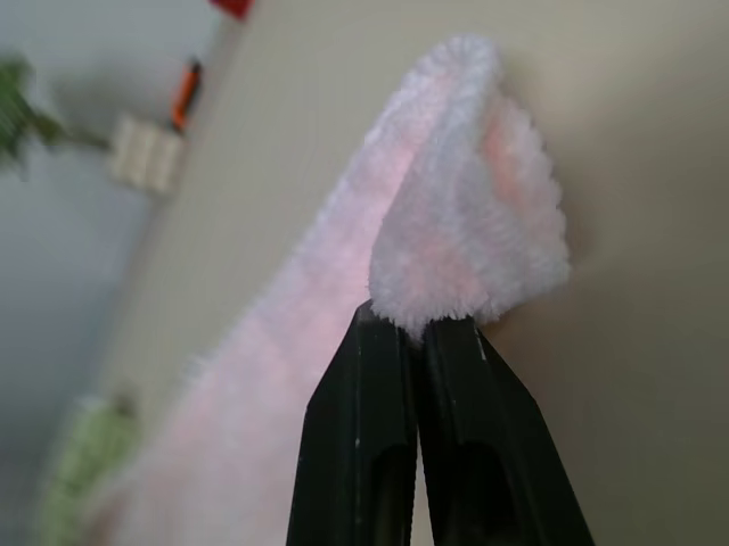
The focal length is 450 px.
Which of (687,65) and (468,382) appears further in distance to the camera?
(687,65)

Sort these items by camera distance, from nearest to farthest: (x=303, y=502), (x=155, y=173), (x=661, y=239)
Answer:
(x=303, y=502), (x=661, y=239), (x=155, y=173)

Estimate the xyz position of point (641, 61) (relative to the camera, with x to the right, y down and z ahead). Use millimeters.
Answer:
(58, -43, 92)

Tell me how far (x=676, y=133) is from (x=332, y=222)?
0.319ft

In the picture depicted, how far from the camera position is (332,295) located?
5.71 inches

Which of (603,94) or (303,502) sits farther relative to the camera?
(603,94)

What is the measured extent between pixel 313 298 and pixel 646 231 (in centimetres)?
10.0

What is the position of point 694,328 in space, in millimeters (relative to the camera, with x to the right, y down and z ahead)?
(56, 9, 75)

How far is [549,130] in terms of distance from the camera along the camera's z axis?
0.094 metres

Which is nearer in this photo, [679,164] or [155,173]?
[679,164]

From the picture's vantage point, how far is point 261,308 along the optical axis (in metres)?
0.187

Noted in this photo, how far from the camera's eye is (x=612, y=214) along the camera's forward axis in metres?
0.084

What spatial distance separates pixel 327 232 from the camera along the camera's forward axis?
15.3 centimetres

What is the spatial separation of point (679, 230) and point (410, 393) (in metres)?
0.058

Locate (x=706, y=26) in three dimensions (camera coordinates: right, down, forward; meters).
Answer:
(0.066, -0.047, 0.086)

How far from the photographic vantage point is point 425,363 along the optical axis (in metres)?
0.071

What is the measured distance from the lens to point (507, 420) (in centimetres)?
6.0

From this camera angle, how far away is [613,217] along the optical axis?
0.084m

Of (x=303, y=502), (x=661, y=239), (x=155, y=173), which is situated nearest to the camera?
(x=303, y=502)

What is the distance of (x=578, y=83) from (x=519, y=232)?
42 mm

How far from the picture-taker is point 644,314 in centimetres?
7.9

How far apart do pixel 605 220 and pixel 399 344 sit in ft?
0.155

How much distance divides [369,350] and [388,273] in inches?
0.56
